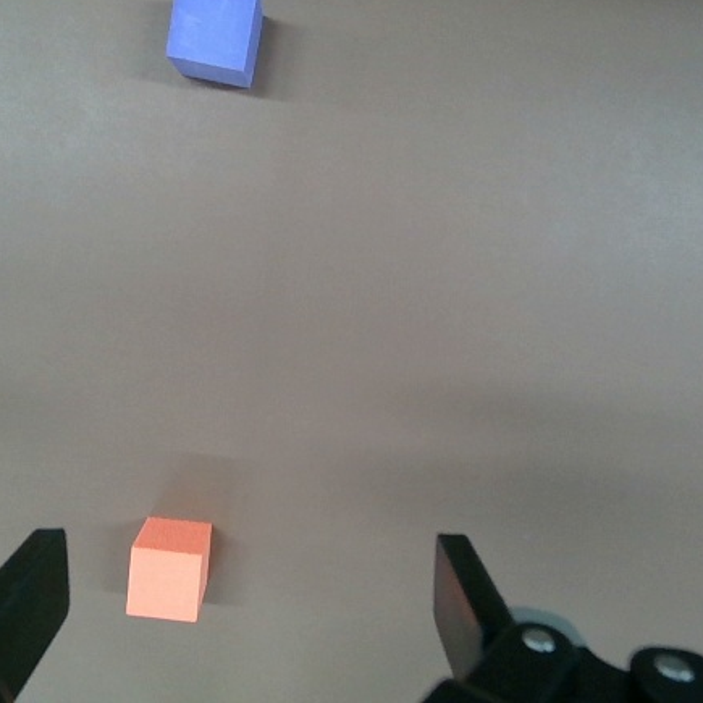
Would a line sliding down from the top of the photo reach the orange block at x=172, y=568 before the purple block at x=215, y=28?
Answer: no
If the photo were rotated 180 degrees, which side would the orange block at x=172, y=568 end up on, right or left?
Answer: right
